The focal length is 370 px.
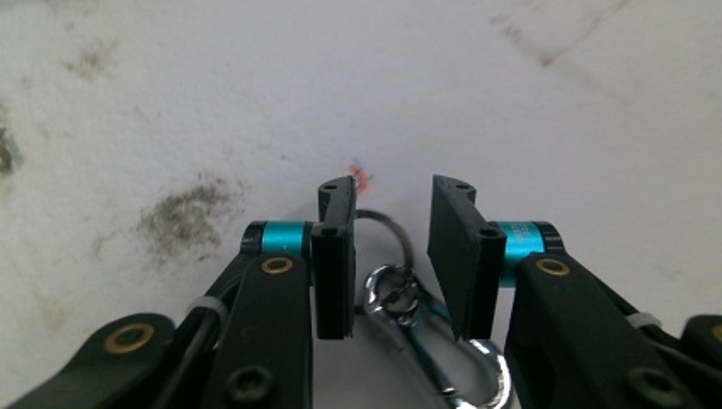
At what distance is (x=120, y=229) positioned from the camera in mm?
113

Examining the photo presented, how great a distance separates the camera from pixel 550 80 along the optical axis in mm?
145

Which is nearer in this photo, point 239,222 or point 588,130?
point 239,222

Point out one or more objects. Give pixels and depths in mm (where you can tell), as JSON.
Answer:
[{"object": "key ring", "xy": [392, 232]}, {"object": "silver carabiner", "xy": [431, 350], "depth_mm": 107}]

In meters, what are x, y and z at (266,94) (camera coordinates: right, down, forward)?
(-0.034, -0.040, 0.134)

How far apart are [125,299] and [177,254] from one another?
0.018 m

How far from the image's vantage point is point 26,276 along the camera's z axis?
106mm

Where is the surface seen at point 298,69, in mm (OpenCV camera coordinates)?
(-23, -51, 138)

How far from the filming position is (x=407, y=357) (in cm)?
10.6

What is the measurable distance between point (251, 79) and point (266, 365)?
0.370 feet

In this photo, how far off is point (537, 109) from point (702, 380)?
0.352 feet

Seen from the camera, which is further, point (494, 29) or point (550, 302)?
point (494, 29)

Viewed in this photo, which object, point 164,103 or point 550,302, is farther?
point 164,103

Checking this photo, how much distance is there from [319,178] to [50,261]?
0.273ft

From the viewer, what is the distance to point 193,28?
0.143 m

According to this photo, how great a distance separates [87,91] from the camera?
12.9cm

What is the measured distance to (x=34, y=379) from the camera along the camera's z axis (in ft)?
0.320

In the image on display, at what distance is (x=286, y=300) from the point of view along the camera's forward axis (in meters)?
0.062
